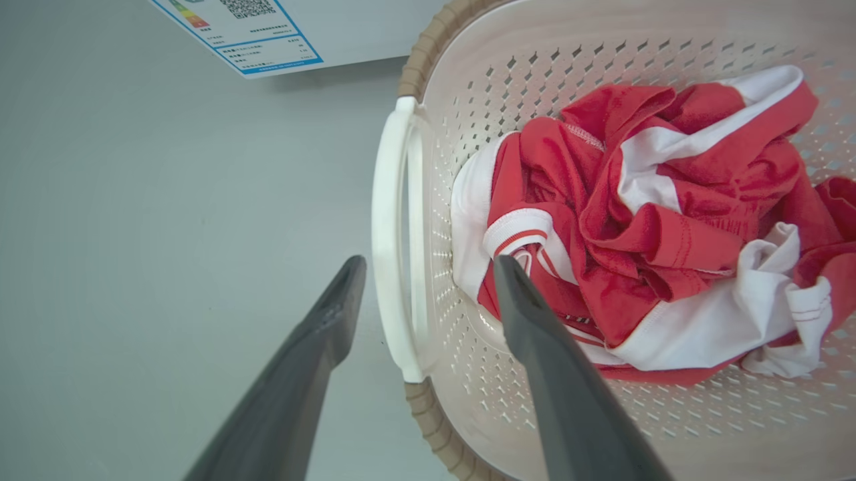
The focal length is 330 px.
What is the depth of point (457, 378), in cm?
18.5
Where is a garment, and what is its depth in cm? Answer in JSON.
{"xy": [655, 211], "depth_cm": 17.2}
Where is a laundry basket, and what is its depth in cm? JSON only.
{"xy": [509, 57], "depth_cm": 17.7}
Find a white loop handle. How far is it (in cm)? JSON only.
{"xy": [399, 132], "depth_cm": 12.9}
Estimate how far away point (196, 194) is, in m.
0.28
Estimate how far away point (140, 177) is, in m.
0.29
